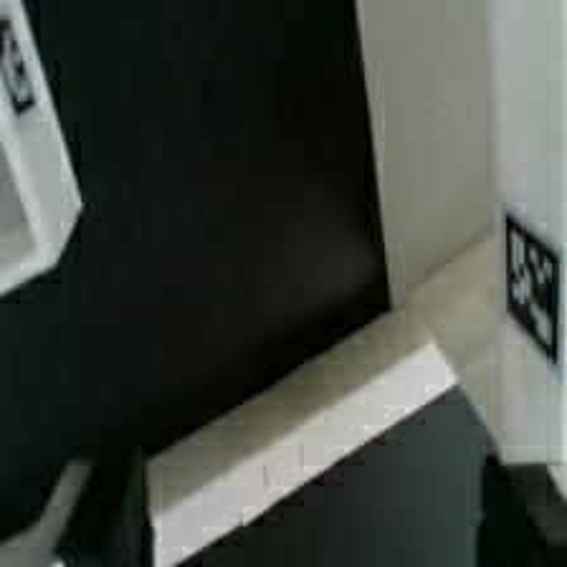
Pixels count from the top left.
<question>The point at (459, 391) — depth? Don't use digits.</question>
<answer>twenty-six centimetres</answer>
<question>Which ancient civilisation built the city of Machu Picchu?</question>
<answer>Machu Picchu was built by the Inca civilisation in the fifteenth century.</answer>
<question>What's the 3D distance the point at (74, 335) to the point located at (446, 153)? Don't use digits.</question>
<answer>twenty centimetres</answer>
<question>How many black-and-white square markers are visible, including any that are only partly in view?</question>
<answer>Two markers</answer>
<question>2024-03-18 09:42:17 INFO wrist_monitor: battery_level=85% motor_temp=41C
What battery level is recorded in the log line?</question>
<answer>85%</answer>
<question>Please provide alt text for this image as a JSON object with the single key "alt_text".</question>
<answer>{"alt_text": "A tilted close-up view of white structures bearing black-and-white markers against dark surfaces."}</answer>
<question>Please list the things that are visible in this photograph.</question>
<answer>The photograph shows white structures, black-and-white square markers, dark surfaces, and parts of a gripper at the lower edge.</answer>
